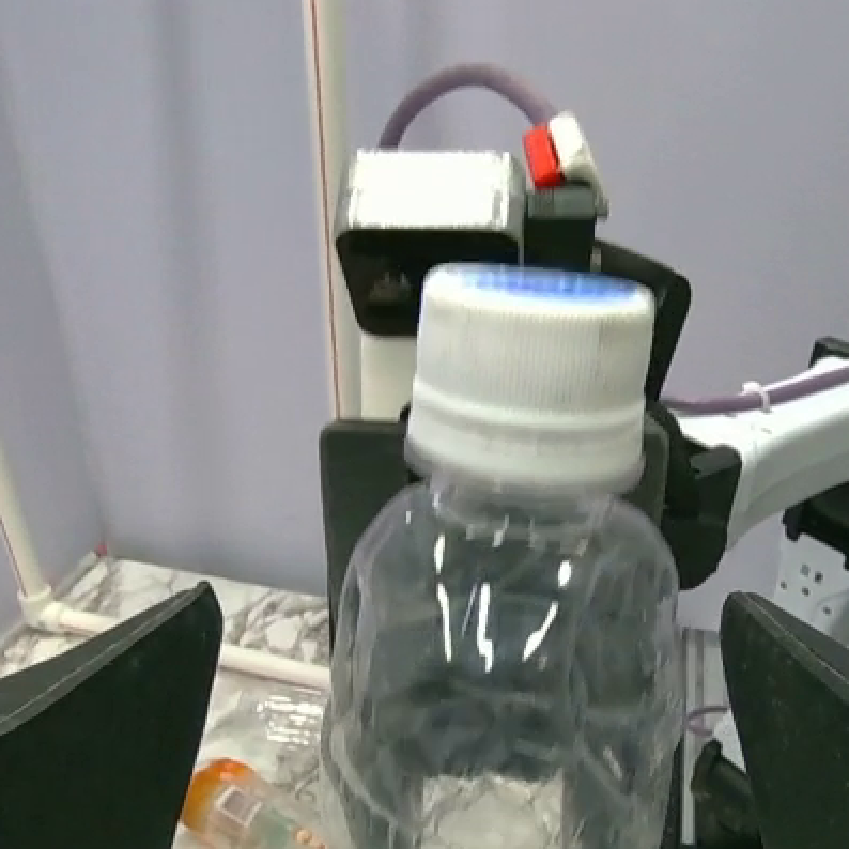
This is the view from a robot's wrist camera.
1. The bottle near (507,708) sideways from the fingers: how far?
0.007 m to the right
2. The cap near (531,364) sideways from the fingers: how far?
0.009 m to the right
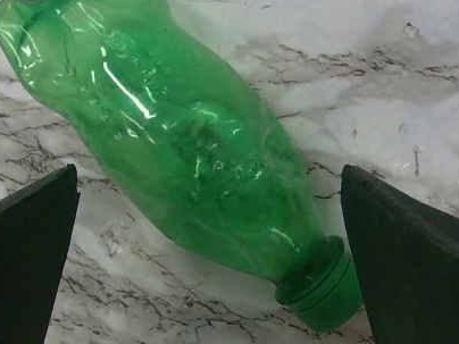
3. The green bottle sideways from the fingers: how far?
0.009 m to the left
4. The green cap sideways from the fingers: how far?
0.041 m to the right
